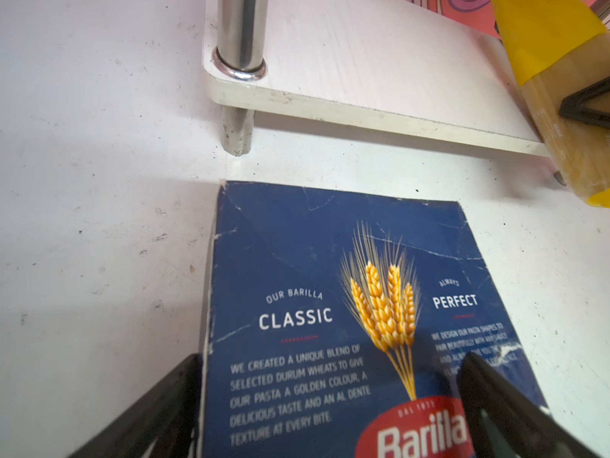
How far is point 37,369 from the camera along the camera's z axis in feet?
0.421

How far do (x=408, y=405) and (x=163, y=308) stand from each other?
131mm

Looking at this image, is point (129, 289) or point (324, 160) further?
point (324, 160)

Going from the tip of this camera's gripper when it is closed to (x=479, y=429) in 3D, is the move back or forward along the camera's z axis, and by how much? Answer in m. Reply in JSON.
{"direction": "back", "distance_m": 0.017}

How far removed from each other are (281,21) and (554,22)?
0.270 metres

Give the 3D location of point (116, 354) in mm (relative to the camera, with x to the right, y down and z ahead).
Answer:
(-92, 58, 137)

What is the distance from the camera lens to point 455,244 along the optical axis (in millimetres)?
132

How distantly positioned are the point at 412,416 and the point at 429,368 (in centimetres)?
1.8

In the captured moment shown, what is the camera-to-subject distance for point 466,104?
8.57 inches

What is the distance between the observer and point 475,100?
0.227 meters

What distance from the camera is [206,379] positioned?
8.6 centimetres

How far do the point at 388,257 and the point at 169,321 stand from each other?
12.2 centimetres

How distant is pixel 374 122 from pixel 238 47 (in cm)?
9.8

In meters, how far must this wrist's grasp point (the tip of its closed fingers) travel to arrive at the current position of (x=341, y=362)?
0.006

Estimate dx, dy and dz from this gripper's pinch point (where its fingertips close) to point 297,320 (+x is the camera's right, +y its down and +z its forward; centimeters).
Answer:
(-1.1, -1.6, 0.6)

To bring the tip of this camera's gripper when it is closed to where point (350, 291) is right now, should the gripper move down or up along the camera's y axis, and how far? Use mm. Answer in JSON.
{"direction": "up", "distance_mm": 24}

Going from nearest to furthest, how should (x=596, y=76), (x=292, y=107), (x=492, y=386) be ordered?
1. (x=492, y=386)
2. (x=292, y=107)
3. (x=596, y=76)

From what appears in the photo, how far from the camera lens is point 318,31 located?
0.199 meters

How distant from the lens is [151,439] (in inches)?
2.98

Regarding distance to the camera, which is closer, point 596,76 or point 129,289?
point 129,289

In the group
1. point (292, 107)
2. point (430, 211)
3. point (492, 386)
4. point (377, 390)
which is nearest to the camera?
point (492, 386)

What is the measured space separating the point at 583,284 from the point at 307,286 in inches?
13.45

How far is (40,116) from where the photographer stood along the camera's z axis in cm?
18.0

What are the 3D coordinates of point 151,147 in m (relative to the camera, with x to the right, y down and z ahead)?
(-0.107, -0.054, 0.191)

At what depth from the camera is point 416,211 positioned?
0.440ft

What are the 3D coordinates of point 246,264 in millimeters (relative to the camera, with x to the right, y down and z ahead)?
(-23, 13, 106)

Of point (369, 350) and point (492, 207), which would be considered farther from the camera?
point (492, 207)
